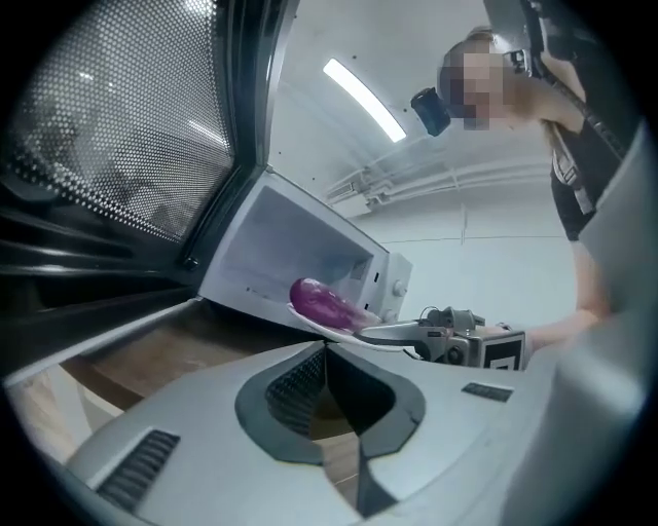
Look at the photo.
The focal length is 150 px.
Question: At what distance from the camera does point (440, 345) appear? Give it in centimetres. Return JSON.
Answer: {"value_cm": 14.2}

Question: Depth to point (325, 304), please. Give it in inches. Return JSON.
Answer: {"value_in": 7.1}

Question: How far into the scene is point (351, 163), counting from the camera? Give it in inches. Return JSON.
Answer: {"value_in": 109.5}

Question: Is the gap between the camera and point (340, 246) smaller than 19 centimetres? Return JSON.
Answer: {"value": false}

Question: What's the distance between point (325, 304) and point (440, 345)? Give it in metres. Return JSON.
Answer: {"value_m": 0.144}

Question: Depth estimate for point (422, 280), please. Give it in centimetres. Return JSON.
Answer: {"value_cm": 188.1}

